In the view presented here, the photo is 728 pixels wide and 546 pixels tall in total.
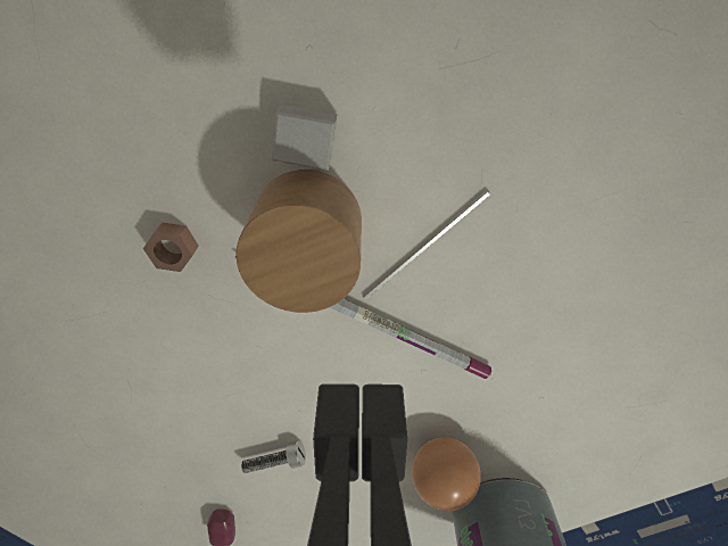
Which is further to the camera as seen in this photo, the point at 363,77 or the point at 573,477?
the point at 573,477

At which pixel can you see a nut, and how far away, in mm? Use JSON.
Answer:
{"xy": [166, 256], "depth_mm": 231}

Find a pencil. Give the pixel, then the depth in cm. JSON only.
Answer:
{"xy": [413, 338], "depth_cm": 25.3}

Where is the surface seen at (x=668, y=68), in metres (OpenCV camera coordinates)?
(0.119, -0.080, 0.192)

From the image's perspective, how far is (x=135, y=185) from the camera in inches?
8.57

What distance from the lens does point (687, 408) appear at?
0.944 feet

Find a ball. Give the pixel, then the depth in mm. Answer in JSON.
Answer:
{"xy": [446, 473], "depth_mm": 270}

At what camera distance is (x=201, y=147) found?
0.209 m

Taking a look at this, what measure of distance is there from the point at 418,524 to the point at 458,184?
25.5 cm

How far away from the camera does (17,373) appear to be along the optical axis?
0.276 m

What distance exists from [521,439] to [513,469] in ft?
0.092

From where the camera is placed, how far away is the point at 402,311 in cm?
25.2

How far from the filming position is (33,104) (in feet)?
0.655

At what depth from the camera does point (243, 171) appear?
0.702ft

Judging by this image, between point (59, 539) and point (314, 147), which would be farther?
point (59, 539)

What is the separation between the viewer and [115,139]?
20.7 centimetres

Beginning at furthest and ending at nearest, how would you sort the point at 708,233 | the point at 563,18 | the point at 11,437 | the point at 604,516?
the point at 604,516, the point at 11,437, the point at 708,233, the point at 563,18

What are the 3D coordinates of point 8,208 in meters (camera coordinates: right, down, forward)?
(-0.162, -0.029, 0.224)

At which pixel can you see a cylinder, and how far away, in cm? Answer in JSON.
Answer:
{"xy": [302, 242], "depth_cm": 18.8}

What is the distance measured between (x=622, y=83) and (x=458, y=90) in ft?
0.212

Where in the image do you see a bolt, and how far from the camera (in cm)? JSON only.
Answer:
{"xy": [288, 455], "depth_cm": 29.2}

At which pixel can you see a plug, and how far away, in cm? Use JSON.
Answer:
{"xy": [221, 528], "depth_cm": 32.9}

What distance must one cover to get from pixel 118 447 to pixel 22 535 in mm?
135
